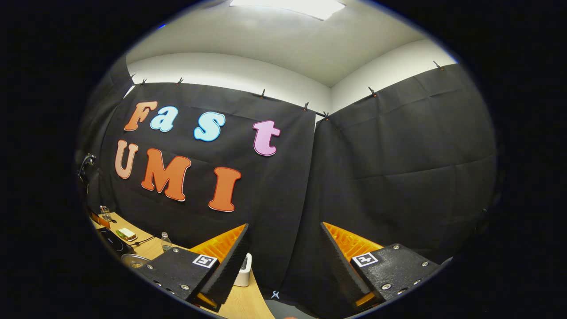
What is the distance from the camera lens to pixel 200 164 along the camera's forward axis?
67.8 centimetres

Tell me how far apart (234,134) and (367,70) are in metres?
1.90

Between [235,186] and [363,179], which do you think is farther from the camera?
[235,186]

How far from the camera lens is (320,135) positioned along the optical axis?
93.9 centimetres

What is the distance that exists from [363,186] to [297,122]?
0.64m

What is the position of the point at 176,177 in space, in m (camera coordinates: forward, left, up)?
(0.613, 0.596, -0.096)

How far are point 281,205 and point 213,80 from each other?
7.168 ft

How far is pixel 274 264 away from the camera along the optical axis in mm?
690

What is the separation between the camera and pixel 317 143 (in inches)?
36.73

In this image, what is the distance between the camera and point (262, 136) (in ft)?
2.68

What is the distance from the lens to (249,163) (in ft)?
2.54

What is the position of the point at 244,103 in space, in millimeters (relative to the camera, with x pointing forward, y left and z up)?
(860, 269, 459)

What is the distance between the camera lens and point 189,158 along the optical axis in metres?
0.66

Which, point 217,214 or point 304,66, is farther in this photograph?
point 304,66

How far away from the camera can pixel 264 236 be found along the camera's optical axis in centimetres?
71.8

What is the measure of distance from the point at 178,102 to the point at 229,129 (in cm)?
49.9

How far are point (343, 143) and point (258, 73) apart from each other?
201.2 cm

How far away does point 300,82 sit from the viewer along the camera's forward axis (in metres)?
2.02

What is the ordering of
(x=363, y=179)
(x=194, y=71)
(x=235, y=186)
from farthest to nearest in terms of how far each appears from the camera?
(x=194, y=71)
(x=235, y=186)
(x=363, y=179)

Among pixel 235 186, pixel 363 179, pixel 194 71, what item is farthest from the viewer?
pixel 194 71

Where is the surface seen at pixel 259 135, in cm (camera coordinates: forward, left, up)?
(81.4, 14.4, 18.3)

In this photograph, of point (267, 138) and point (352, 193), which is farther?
point (267, 138)

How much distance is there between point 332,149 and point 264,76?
6.235 ft
